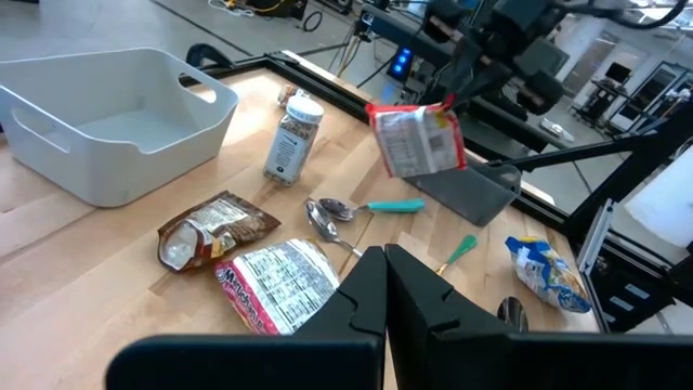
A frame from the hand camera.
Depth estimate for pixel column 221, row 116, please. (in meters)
That's 0.44 m.

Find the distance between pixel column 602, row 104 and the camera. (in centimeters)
About 401 cm from the camera.

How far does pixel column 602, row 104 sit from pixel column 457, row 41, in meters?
It's about 4.64 m.

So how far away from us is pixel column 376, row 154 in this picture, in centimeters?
Close to 64 cm.

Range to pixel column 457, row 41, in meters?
Looks like 0.42 m.

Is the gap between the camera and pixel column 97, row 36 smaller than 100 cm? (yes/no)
No

